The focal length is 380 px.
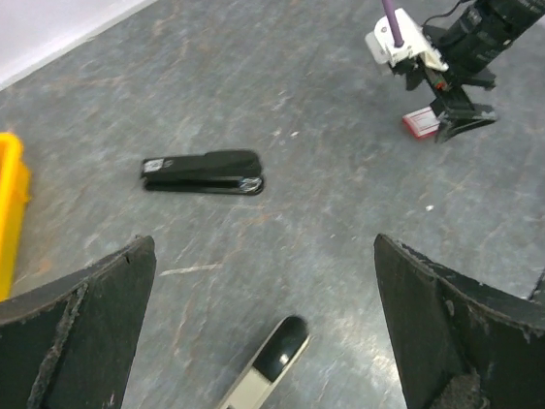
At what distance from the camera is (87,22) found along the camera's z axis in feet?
1.930

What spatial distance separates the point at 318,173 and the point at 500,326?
439mm

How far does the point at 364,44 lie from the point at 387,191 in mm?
274

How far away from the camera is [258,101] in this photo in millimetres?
550

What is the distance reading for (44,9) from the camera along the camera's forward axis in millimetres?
531

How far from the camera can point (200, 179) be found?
0.453 m

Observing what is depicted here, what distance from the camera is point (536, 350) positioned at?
61 millimetres

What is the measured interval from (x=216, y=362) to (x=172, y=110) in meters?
0.339

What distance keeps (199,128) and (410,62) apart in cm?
28.4

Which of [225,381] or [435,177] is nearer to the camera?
[225,381]

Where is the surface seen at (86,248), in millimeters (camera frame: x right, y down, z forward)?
(-216, 51, 439)

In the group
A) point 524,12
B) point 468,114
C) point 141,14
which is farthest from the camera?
point 141,14

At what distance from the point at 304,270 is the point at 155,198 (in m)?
0.204

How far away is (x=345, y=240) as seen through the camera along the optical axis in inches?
18.31

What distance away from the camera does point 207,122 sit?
52.7 centimetres

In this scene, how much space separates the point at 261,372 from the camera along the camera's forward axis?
0.348 meters

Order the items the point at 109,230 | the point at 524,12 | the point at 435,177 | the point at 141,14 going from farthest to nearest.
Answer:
the point at 141,14 > the point at 435,177 > the point at 109,230 > the point at 524,12

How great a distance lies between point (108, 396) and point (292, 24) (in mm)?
635

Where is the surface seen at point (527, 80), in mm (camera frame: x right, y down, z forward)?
(410, -199, 606)

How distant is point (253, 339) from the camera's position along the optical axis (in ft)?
1.341

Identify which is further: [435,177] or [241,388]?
[435,177]

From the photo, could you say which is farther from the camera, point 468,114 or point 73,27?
point 73,27

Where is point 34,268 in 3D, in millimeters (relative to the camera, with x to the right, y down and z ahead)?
(-269, 73, 425)
